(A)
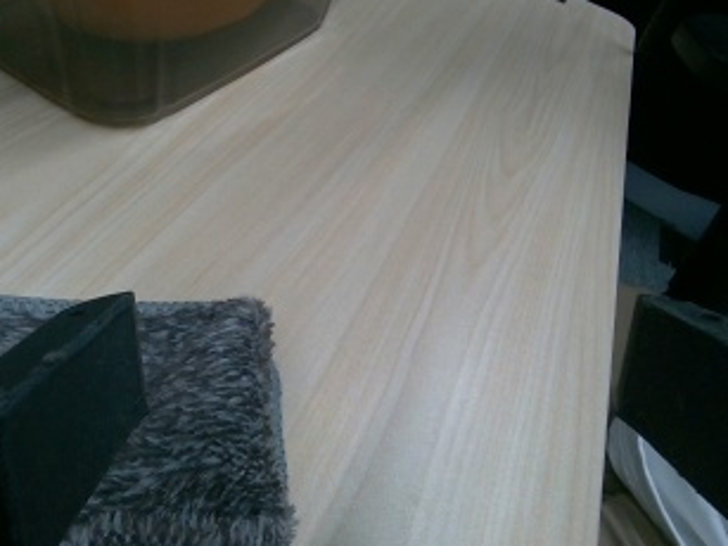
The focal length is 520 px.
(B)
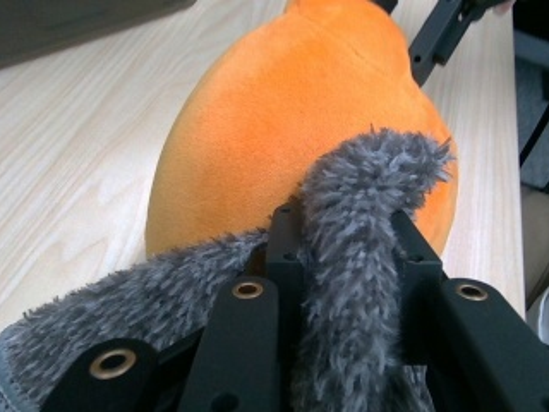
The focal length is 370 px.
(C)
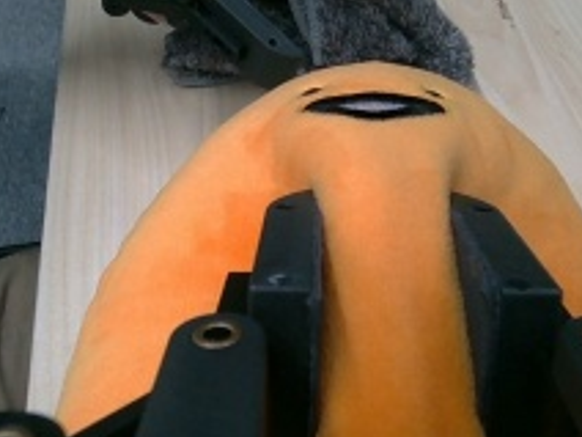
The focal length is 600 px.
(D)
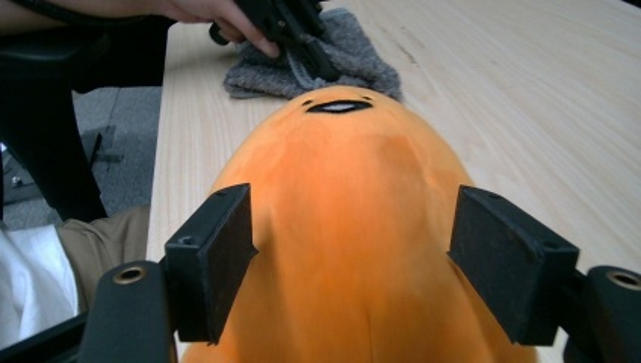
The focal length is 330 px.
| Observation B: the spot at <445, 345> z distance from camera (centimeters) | 6 |
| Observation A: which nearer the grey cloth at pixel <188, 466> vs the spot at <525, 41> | grey cloth at pixel <188, 466> |
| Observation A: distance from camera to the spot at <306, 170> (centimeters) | 25 |
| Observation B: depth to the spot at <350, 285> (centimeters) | 7 |
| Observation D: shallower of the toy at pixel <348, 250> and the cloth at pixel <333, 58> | toy |
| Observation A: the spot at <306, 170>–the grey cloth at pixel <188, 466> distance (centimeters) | 16 |
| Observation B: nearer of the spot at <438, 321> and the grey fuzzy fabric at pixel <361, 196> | spot at <438, 321> |
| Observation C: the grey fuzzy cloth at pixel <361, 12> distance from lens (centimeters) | 29 |
